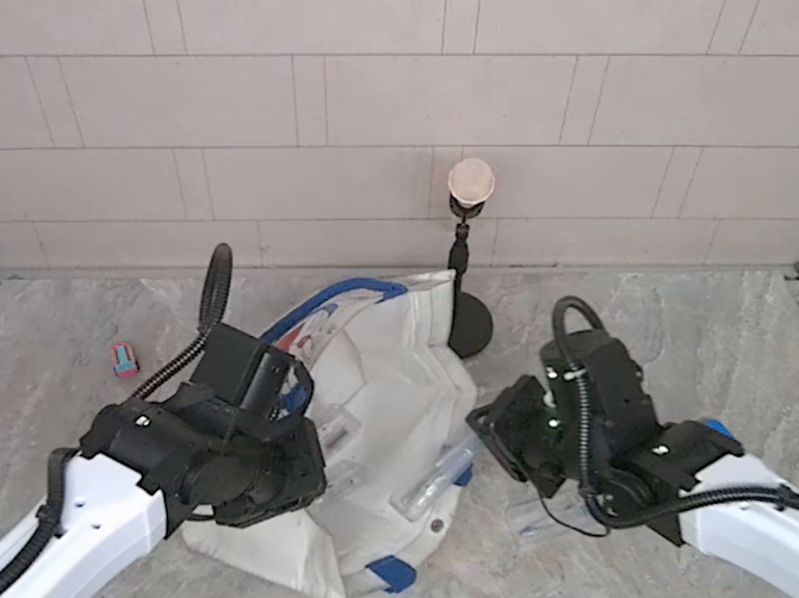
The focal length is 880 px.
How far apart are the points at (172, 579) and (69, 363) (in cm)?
33.6
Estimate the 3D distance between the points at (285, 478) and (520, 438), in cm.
20.7
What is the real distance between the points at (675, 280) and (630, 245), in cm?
7.8
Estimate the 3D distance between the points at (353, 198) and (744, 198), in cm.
52.6
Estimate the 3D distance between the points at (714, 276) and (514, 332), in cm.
30.9
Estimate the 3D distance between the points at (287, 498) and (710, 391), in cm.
63.1
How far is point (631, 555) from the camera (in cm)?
95.7
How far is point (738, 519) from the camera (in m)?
0.560
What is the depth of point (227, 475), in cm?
59.7
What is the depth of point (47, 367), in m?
1.113
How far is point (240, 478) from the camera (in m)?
0.646
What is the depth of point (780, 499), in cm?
54.8
